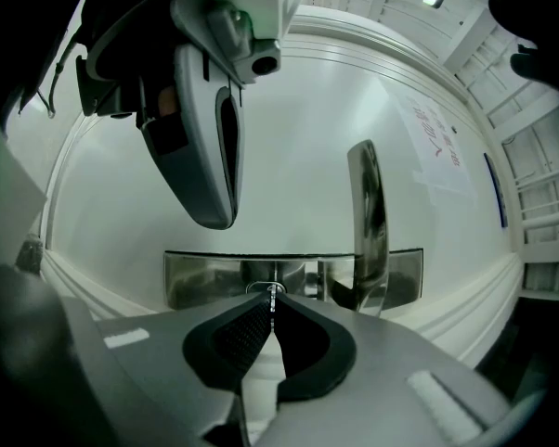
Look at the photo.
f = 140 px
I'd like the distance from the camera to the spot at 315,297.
~124 mm
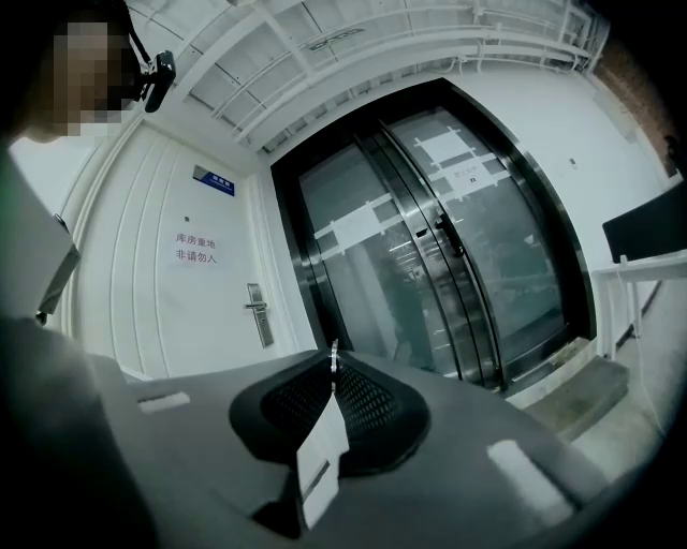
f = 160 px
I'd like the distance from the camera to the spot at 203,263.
~568 mm
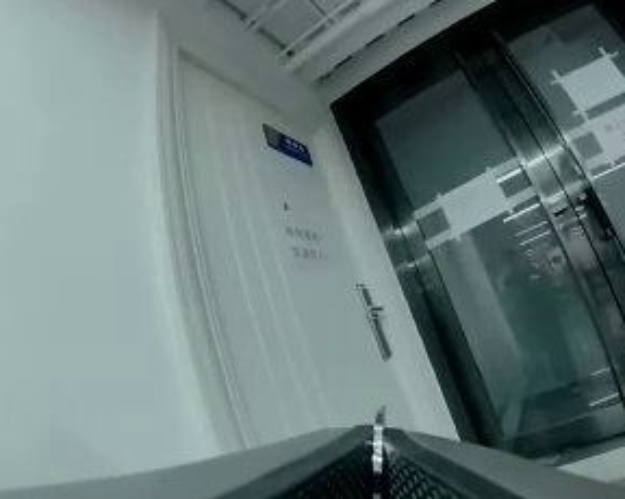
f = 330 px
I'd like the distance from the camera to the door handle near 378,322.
~1295 mm
